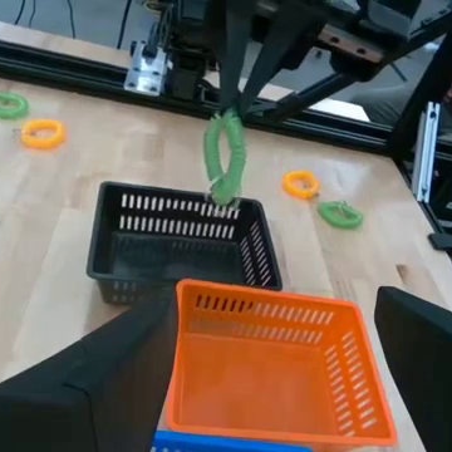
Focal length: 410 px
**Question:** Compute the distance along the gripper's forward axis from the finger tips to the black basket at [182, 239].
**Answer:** 0.292 m.

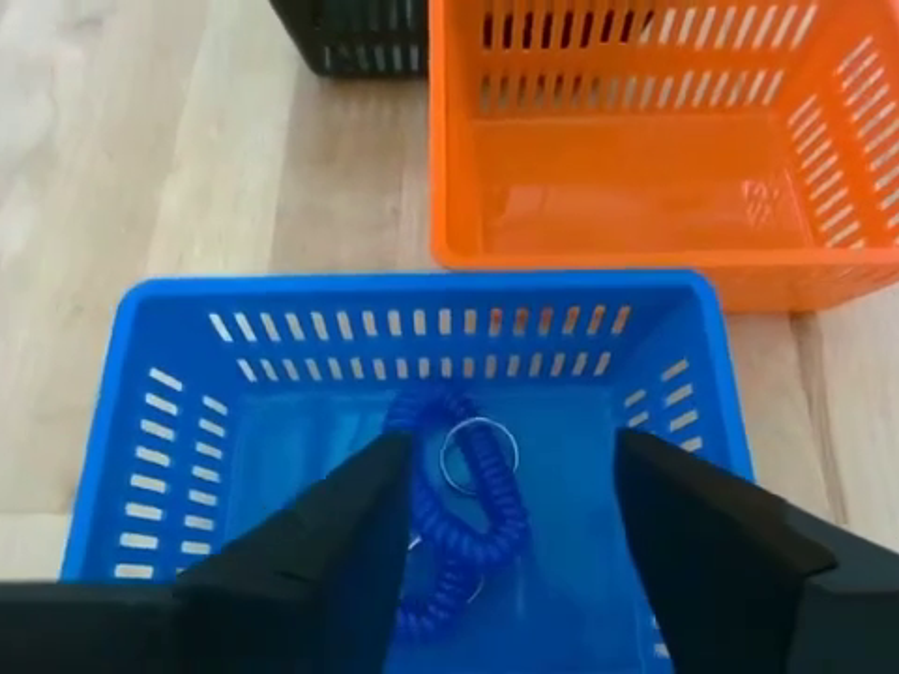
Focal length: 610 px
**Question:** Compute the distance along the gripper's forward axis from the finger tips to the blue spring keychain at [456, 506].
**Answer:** 0.065 m.

